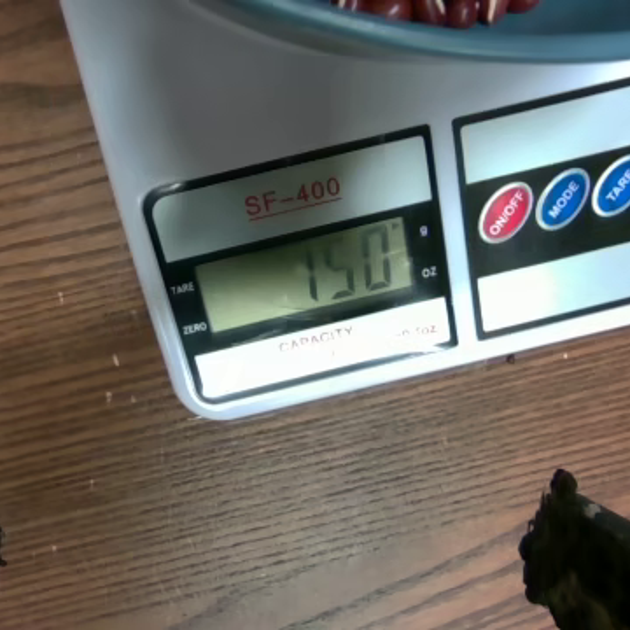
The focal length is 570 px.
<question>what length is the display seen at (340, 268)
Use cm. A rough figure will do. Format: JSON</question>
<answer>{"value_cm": 5}</answer>
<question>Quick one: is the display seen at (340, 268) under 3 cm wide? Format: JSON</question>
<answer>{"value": true}</answer>
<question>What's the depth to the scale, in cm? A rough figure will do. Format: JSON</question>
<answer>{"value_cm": 14}</answer>
